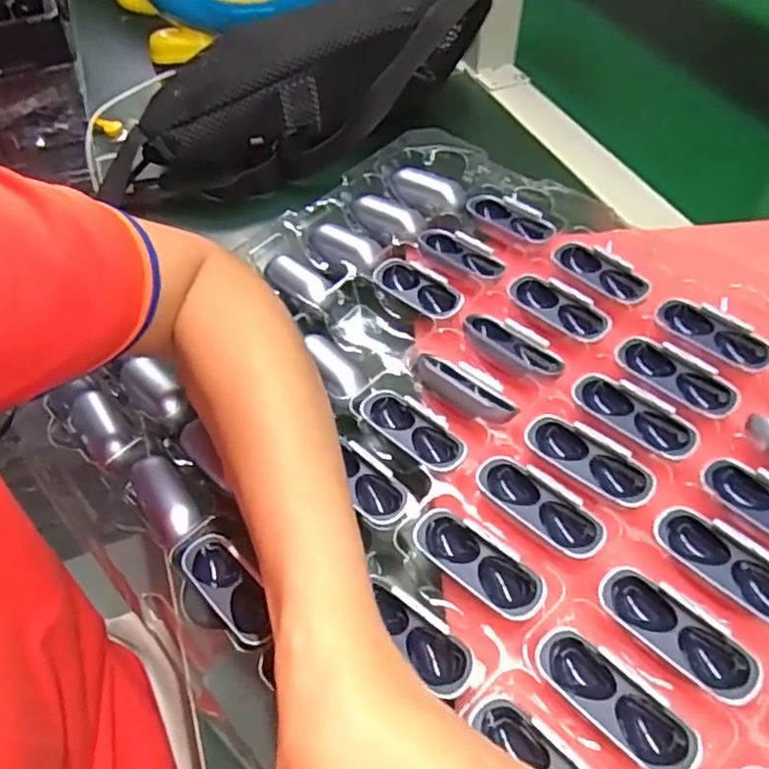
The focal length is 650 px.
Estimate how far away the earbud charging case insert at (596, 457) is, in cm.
30.3
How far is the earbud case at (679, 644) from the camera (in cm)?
25.3
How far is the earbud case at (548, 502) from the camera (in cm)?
29.2
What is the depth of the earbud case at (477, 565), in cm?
28.0
